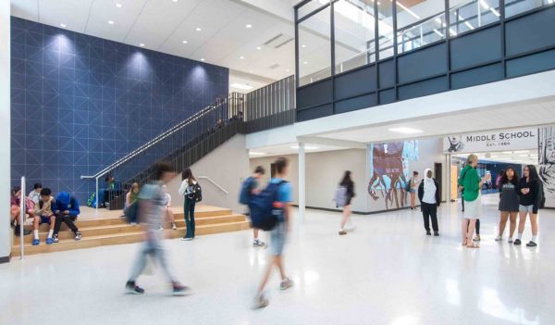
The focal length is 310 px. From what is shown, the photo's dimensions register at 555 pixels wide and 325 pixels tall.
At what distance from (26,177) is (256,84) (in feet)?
34.0

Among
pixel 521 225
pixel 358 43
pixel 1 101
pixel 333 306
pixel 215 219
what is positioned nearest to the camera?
pixel 333 306

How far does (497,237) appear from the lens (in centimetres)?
651

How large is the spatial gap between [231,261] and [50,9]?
9.17 metres

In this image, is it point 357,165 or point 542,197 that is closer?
point 542,197

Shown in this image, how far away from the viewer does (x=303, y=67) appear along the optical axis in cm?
1369

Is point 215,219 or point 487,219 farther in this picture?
point 487,219

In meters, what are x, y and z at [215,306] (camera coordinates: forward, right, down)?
(3.31, -0.66, 1.53)

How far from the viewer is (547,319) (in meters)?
2.97

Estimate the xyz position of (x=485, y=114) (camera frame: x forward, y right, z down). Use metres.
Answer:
(6.04, 4.03, -0.93)

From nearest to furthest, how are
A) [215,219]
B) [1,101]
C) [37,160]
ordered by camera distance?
1. [1,101]
2. [215,219]
3. [37,160]

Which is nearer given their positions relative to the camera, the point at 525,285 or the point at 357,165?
the point at 525,285

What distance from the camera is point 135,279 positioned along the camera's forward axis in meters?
3.62

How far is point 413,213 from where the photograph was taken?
37.6 feet

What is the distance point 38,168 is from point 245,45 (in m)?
7.93

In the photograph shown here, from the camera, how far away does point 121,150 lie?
1105 cm

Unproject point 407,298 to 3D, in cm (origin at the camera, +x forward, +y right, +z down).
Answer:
(349, 146, 153)

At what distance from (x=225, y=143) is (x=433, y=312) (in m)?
8.40

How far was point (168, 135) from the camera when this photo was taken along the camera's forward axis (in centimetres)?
1093

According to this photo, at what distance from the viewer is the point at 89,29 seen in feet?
33.0

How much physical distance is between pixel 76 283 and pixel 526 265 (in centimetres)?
644

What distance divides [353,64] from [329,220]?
182 inches

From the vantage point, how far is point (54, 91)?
985cm
